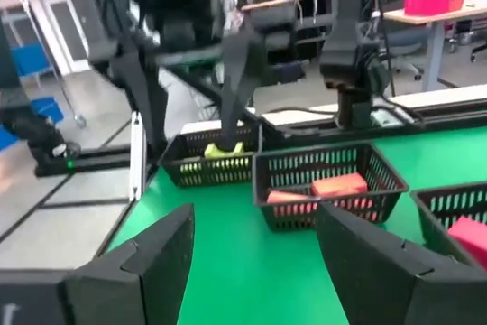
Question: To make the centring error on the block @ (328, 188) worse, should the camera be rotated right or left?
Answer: left

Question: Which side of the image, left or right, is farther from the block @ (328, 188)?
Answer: left

